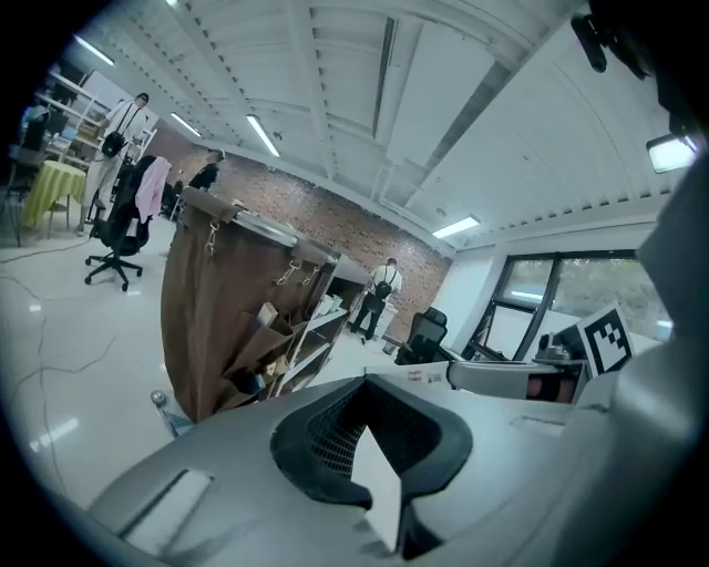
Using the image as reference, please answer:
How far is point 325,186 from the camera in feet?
11.181

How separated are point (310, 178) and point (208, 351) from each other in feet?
13.537

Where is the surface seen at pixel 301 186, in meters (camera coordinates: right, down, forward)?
(-1.261, -2.274, 3.424)

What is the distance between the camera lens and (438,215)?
2.933 metres

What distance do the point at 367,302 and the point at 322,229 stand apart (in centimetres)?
188.8

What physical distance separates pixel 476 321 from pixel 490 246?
144.3 cm

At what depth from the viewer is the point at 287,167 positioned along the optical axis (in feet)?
10.921

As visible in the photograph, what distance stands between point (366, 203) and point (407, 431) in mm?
3839

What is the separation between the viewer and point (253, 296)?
28.2cm

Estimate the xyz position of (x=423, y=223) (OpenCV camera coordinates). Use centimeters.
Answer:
(140.4, -130.3, 325.0)

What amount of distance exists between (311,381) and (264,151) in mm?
4995

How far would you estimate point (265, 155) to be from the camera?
10.800 ft

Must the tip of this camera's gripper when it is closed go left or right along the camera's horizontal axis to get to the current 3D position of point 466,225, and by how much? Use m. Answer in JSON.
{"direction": "right", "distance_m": 1.616}

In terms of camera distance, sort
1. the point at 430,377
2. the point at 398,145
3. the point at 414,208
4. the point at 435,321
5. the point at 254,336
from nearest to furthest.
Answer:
1. the point at 430,377
2. the point at 254,336
3. the point at 398,145
4. the point at 435,321
5. the point at 414,208

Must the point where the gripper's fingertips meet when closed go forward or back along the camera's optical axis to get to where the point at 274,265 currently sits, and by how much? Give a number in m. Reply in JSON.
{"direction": "forward", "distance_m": 0.176}

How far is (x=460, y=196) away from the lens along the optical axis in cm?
213.0

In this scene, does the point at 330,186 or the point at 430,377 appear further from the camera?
the point at 330,186

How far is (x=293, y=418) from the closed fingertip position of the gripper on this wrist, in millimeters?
63

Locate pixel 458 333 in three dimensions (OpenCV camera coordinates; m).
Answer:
(1.691, 0.816, 2.488)

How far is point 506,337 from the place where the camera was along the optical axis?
6.581 ft

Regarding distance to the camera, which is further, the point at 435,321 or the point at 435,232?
the point at 435,232

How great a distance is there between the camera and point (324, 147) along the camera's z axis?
237.2cm

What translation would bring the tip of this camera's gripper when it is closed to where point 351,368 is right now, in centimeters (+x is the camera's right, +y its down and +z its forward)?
(-6.4, 88.3, 165.6)

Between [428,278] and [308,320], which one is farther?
[428,278]

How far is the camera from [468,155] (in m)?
1.380

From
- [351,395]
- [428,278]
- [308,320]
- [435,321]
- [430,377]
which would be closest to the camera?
[351,395]

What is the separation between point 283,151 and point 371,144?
239.6cm
